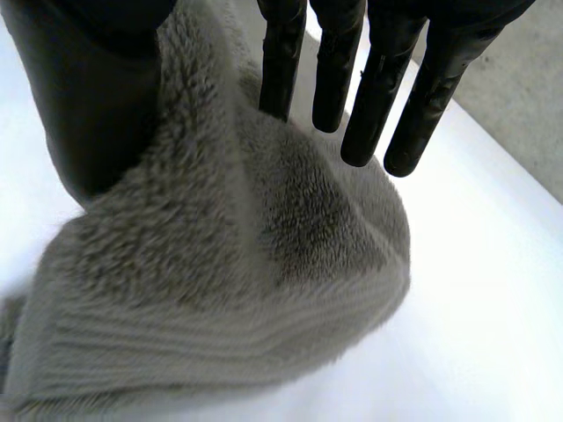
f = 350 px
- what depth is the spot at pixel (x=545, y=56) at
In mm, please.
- 529 mm
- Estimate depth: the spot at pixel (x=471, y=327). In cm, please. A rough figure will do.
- 26 cm
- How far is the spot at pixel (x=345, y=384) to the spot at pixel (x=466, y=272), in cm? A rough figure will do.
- 18 cm
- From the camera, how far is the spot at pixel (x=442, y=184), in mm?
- 403 mm
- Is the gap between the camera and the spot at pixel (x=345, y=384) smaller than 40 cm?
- yes
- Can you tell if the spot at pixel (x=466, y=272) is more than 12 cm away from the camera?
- yes
